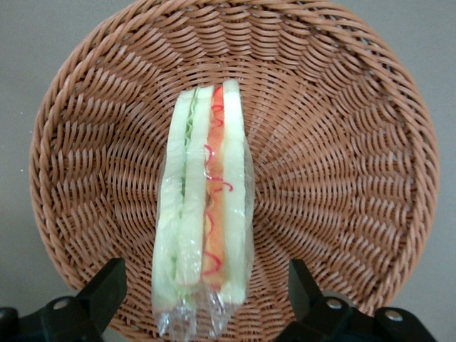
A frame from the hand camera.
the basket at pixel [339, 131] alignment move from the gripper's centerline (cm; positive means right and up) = [10.2, 7.6]
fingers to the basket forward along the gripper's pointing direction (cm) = 7.5
